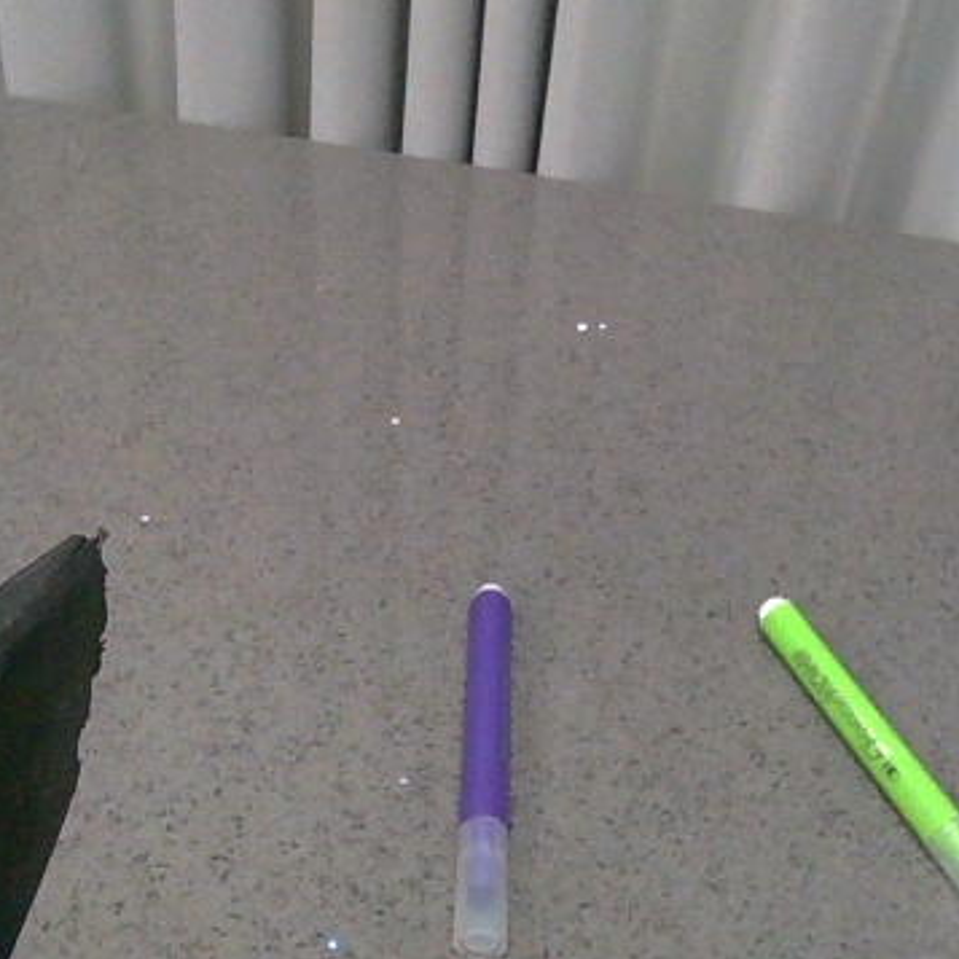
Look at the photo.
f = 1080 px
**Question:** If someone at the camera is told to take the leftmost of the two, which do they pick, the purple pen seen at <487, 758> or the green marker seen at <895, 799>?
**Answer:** the purple pen

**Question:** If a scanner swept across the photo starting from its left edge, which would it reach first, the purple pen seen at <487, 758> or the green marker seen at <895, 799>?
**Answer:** the purple pen

